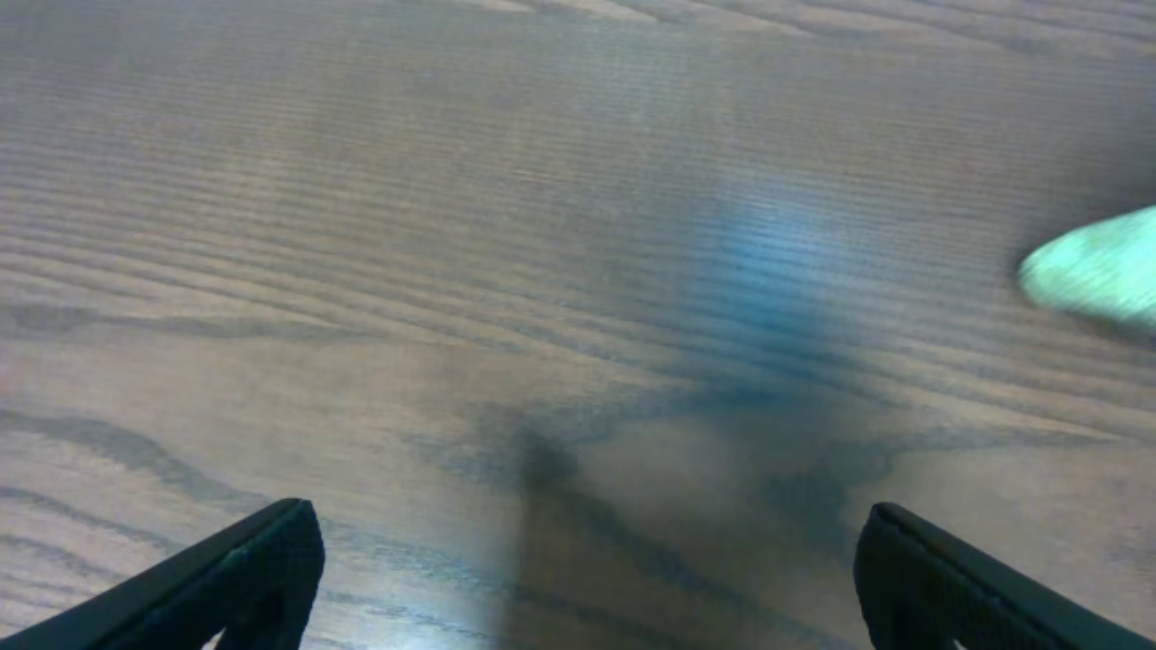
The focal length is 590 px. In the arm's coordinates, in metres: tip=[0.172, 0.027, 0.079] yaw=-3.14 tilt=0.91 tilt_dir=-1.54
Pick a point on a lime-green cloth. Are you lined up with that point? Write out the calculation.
Lime-green cloth: at (1090, 273)
Going straight down, the gripper lands at: (588, 570)
Error right in the image ≈ 0.172 m
Error up in the image ≈ 0.094 m
Image right, in the arm's axes = (cos(yaw), sin(yaw)) = (cos(-3.14), sin(-3.14)) = (-1.000, -0.002)
Image up, in the arm's axes = (-sin(yaw), cos(yaw)) = (0.002, -1.000)
Move = error right * image right + error up * image up = 0.172 * (-1.000, -0.002) + 0.094 * (0.002, -1.000) = (-0.172, -0.094) m
New position = tip + move = (0.172, 0.027) + (-0.172, -0.094) = (0.000, -0.067) m
Length of the move = sqrt((-0.172)^2 + (-0.094)^2) = 0.196 m
Lined up (within 0.02 m)? 0.196 >= 0.02, so no
